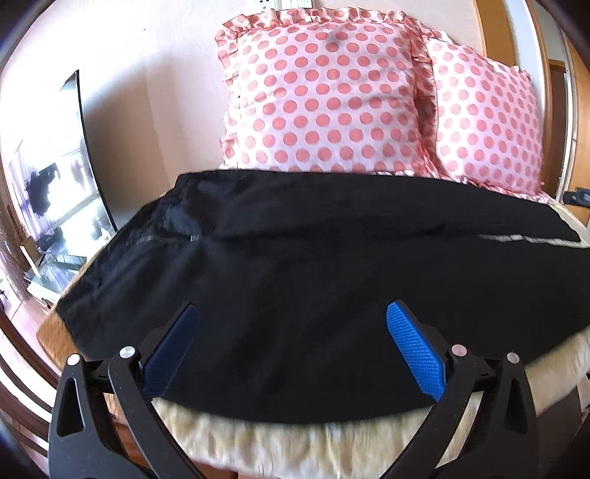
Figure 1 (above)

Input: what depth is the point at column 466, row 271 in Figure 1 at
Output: Looks like 19.6 cm.
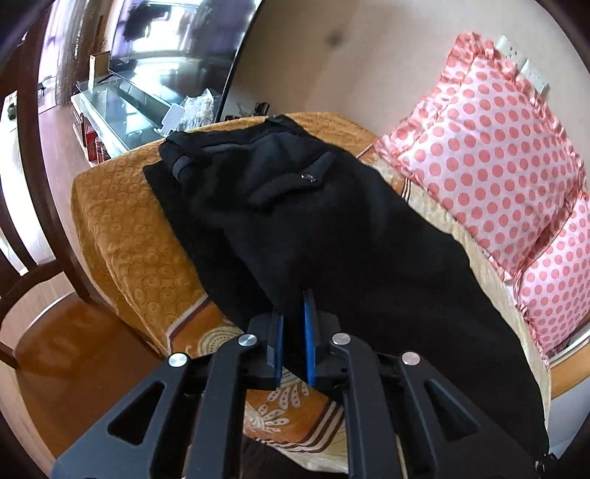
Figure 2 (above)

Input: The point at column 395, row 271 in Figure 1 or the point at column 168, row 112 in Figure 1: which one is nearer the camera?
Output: It's the point at column 395, row 271 in Figure 1.
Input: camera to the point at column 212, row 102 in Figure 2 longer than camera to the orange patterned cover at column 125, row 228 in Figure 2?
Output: Yes
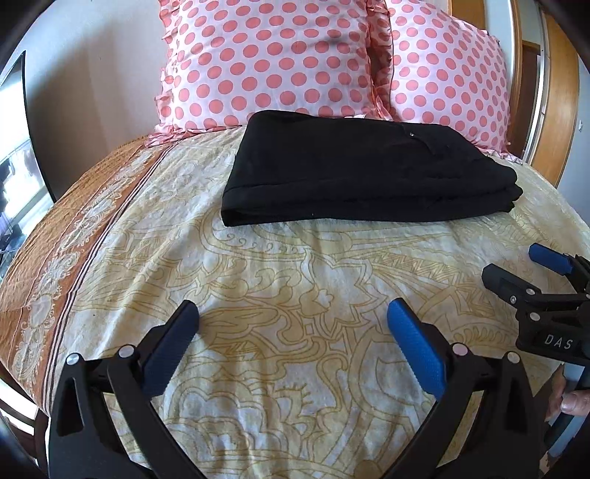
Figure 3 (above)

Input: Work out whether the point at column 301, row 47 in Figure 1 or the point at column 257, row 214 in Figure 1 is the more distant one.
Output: The point at column 301, row 47 in Figure 1.
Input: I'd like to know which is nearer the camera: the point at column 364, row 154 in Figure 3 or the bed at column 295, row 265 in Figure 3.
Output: That would be the bed at column 295, row 265 in Figure 3.
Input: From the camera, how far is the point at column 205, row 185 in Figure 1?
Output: Approximately 44.0 cm.
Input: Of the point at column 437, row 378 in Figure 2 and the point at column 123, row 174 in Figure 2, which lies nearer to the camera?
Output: The closer one is the point at column 437, row 378 in Figure 2.
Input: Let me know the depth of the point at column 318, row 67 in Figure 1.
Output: About 37.1 cm from the camera.
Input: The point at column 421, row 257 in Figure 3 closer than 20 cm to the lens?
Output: Yes
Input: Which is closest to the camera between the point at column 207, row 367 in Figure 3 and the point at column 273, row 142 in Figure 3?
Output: The point at column 207, row 367 in Figure 3 is the nearer one.
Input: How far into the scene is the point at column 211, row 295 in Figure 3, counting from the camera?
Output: 12.5 cm or so.
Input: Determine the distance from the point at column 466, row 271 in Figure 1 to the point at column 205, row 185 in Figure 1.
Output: Roughly 47.2 cm.
